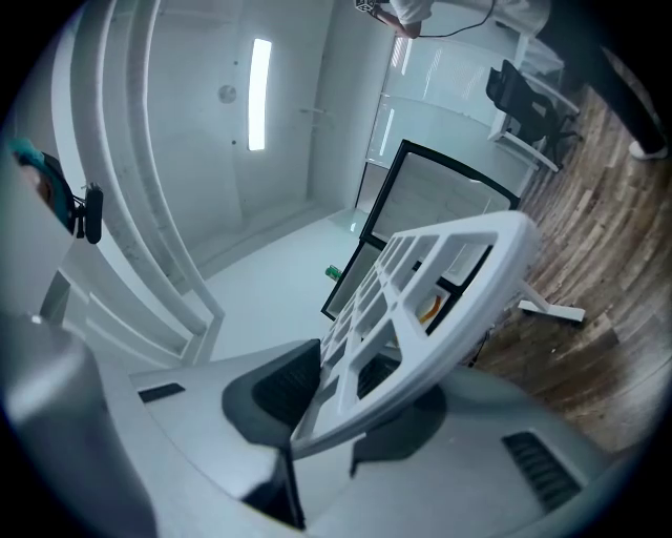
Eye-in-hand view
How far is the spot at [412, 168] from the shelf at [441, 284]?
423 mm.
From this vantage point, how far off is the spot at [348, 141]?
2179 mm.
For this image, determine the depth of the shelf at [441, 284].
515 mm.
